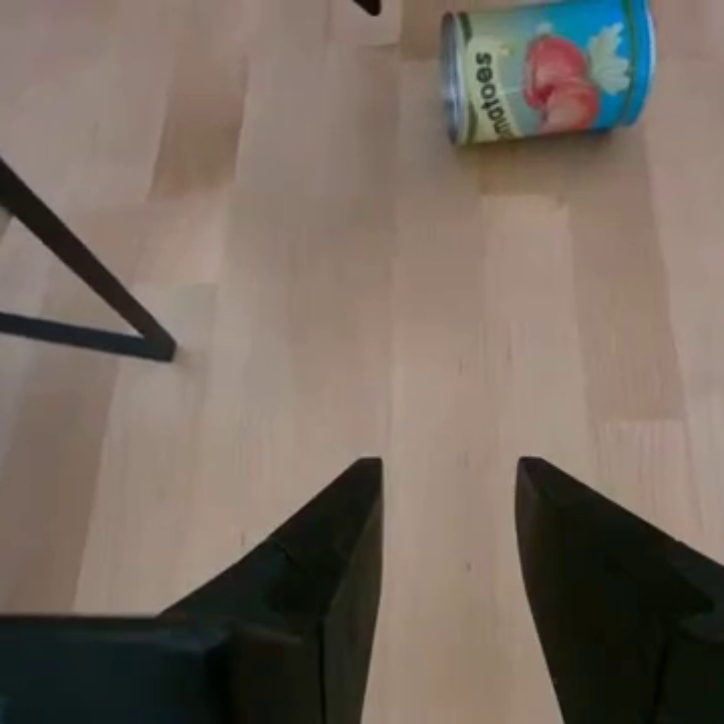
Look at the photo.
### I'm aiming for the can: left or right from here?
Right

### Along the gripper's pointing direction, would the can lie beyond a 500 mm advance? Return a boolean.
False

